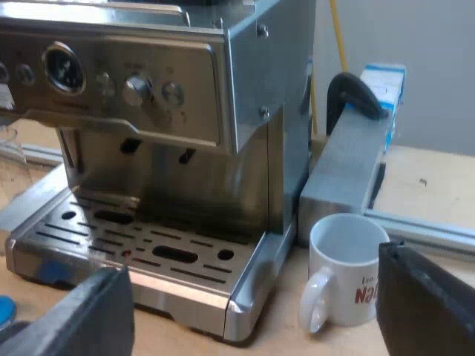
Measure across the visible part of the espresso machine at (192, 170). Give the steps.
Actual span ≈ 38.5 cm
Edges: (53, 170), (308, 170)
Span in pixels = 308 − 53 = 255 px
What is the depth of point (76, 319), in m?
0.081
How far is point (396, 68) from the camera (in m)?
0.882
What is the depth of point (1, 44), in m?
0.396
